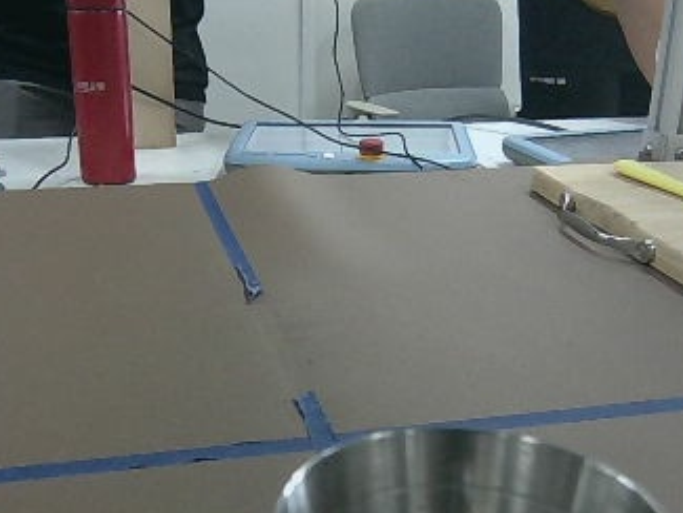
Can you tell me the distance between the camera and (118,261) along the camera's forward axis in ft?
1.857

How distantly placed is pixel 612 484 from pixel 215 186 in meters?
0.614

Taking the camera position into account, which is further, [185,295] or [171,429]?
[185,295]

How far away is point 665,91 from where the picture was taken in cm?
78.2

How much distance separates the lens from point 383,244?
1.985 feet

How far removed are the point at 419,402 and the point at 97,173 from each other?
0.797 meters

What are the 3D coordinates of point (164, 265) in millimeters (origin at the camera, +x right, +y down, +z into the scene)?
(-101, 6, 559)

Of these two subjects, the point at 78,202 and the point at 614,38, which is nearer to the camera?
the point at 78,202

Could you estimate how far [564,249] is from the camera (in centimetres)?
60.3

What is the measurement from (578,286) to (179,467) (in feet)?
0.897

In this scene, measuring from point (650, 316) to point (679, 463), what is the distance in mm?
149

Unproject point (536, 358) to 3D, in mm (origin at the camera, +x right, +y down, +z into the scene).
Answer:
(90, 47, 450)

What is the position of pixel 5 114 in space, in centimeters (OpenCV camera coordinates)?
(-53.2, -22.4, 155.0)

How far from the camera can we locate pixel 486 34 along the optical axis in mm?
2585

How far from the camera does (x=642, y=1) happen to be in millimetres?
1543

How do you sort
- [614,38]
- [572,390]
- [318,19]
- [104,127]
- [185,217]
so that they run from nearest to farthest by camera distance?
[572,390] < [185,217] < [104,127] < [614,38] < [318,19]

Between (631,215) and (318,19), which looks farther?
(318,19)

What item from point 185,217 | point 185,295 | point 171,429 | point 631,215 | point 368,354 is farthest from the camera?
point 185,217

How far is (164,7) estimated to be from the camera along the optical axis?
127.7cm

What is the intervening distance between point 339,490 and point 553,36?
73.31 inches

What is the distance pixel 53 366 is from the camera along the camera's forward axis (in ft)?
1.407

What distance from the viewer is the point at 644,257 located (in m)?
0.569

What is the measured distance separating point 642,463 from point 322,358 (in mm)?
149
